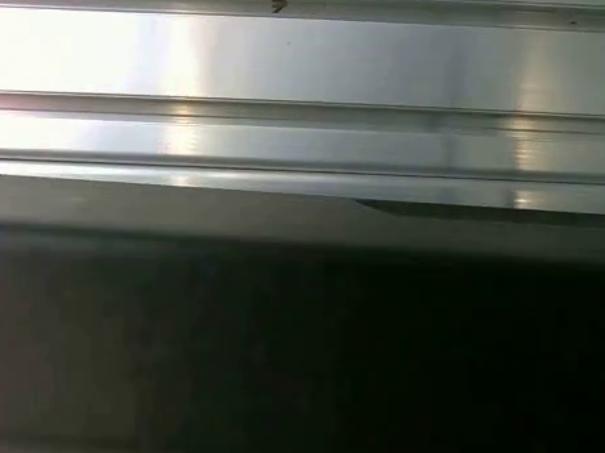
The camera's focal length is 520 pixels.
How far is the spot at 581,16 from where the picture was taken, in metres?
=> About 0.195 metres.
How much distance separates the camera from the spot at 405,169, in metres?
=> About 0.215 metres.
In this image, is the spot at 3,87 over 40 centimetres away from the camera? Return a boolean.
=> False
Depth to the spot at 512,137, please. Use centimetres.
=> About 21.1 centimetres.
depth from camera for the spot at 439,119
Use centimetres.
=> About 21.0 centimetres.
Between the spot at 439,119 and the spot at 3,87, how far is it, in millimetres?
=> About 174 millimetres.
